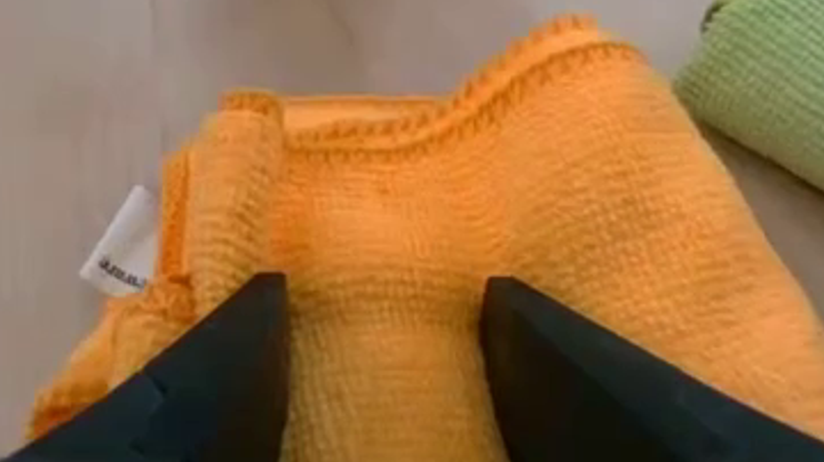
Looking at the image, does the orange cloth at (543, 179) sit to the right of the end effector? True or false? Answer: True.
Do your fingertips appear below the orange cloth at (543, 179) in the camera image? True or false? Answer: True.
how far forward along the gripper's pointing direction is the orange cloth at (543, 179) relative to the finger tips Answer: 1.2 centimeters.
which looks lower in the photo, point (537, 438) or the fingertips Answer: Point (537, 438).
